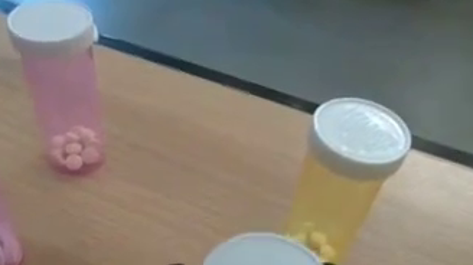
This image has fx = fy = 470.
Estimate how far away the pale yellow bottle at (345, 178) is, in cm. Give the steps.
Actual size ~ 2.2 cm
Edges: (307, 155), (375, 196)
Apparent size = sqrt((375 - 307)**2 + (196 - 155)**2) = 79 px
Depth = focal length * actual size / apparent size = 470 * 2.2 / 79 = 13.1 cm
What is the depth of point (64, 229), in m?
0.170
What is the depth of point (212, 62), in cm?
197.0
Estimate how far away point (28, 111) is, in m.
0.211
